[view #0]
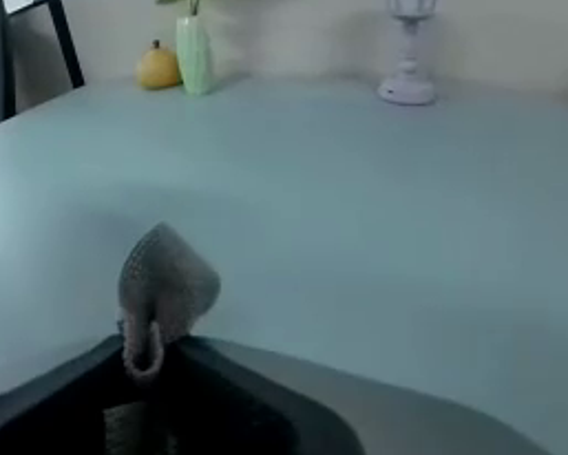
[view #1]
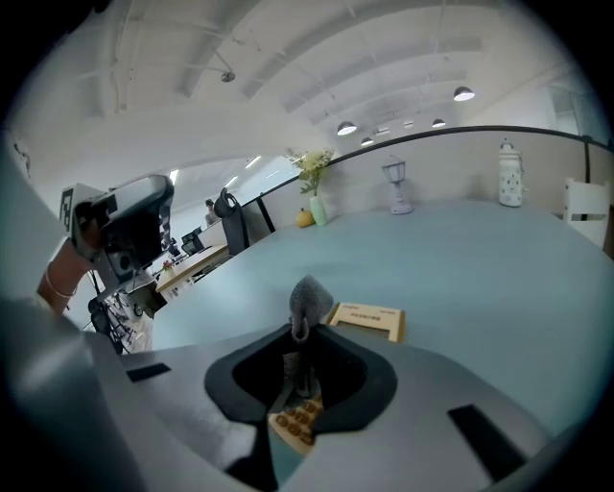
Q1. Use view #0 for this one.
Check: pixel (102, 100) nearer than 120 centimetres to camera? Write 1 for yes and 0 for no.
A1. 1

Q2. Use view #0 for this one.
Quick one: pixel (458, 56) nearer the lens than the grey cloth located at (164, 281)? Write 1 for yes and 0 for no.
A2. 0

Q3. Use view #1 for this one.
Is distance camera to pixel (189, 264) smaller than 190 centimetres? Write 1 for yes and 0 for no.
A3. 1

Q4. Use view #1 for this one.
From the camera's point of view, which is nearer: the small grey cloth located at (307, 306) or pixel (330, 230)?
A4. the small grey cloth located at (307, 306)

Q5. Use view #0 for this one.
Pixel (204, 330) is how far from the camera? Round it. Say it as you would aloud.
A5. eighteen centimetres

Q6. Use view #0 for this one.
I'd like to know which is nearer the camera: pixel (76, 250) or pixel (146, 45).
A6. pixel (76, 250)

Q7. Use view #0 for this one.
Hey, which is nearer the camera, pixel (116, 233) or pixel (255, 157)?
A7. pixel (116, 233)

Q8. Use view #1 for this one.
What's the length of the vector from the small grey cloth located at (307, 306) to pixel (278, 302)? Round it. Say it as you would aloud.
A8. seventeen centimetres

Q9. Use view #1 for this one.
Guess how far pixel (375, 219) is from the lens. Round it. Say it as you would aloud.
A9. forty-six centimetres

